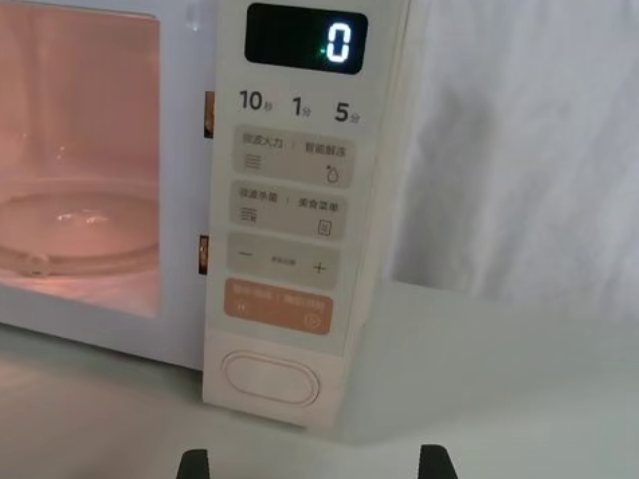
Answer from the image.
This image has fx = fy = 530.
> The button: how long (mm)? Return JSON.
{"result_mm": 58}
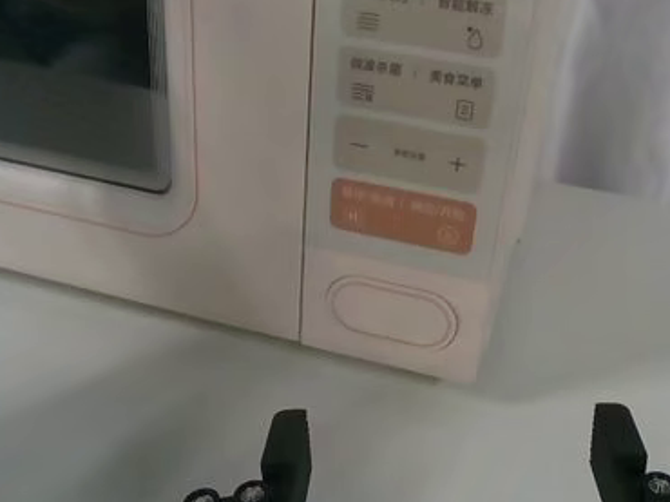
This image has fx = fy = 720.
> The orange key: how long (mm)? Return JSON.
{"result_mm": 58}
